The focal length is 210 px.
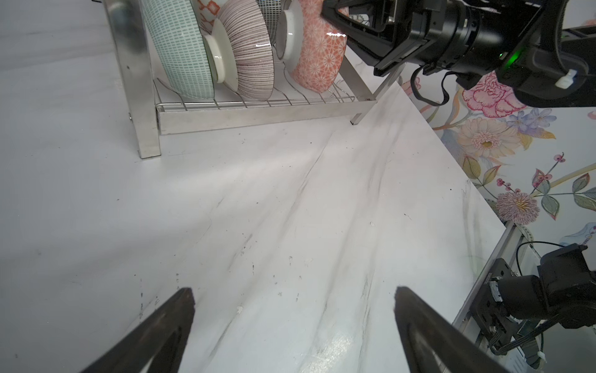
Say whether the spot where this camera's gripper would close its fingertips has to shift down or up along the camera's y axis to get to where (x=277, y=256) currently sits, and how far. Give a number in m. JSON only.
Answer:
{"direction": "down", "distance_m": 0.034}

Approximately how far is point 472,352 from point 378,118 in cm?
52.3

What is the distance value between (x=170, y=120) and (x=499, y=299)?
1.875 ft

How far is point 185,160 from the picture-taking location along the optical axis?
255mm

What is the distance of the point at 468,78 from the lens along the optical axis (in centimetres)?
25.3

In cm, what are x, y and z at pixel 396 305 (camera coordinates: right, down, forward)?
(4.7, 5.3, 9.6)

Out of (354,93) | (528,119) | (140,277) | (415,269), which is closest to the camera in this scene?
(140,277)

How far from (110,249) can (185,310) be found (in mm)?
155

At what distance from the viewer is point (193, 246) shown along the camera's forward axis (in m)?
0.22

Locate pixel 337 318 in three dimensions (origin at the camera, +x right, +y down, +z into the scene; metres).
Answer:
(0.051, 0.153, 0.249)

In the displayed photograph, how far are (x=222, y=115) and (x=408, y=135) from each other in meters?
0.50

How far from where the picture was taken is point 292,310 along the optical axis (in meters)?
0.23

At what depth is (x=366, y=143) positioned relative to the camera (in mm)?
444

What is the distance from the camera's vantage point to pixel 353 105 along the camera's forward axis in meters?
0.38

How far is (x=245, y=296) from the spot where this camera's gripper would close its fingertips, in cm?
14.7

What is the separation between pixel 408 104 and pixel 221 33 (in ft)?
1.97

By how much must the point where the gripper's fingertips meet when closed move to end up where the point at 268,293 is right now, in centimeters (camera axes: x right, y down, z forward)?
(-2.8, 6.4, 13.5)

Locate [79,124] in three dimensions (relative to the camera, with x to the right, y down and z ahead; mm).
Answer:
(-230, -56, 222)

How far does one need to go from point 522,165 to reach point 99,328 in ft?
2.84

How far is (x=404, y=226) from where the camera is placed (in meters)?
0.38

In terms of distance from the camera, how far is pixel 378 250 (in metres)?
0.32

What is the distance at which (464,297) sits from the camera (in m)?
0.36

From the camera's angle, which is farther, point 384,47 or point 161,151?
point 161,151

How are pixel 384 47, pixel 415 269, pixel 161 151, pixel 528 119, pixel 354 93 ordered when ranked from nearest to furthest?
pixel 384 47 < pixel 161 151 < pixel 415 269 < pixel 354 93 < pixel 528 119

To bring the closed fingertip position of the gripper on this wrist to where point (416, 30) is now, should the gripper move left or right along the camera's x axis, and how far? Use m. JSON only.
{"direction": "right", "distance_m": 0.111}

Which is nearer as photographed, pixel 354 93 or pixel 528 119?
pixel 354 93
